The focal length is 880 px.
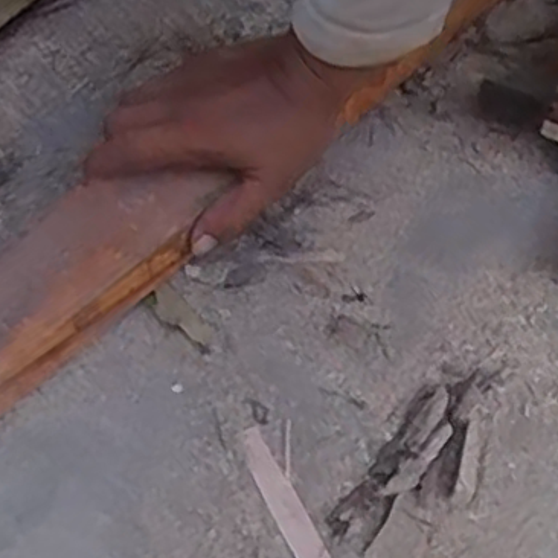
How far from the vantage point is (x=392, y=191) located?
56.4 centimetres

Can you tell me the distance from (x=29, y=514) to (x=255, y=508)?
0.379 ft

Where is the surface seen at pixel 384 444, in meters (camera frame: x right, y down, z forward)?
(0.058, 0.090, 0.480)

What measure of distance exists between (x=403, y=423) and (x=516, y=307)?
0.340ft

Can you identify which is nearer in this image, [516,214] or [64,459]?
[64,459]

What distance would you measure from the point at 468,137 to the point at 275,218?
147 mm

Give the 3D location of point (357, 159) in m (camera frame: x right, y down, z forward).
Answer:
(0.051, -0.078, 0.574)

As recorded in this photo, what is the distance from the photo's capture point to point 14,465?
0.469m

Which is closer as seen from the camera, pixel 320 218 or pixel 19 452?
pixel 19 452

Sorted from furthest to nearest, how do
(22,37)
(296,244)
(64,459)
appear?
(22,37)
(296,244)
(64,459)

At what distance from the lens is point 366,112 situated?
586 mm

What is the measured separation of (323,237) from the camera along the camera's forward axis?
0.544 meters

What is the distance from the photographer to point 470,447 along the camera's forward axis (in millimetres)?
463

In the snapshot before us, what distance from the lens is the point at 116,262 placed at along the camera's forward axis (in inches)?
19.18

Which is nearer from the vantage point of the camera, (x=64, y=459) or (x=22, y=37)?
(x=64, y=459)

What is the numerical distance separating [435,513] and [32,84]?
0.379 metres

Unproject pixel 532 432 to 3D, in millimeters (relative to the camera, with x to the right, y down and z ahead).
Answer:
(141, 85, 487)

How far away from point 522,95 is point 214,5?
23.0 cm

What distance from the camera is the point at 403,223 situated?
55.1 cm

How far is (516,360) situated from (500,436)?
0.049 m

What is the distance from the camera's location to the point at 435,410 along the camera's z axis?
0.480m

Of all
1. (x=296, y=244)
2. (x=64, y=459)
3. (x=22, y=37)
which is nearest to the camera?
(x=64, y=459)

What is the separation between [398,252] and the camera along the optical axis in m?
0.543
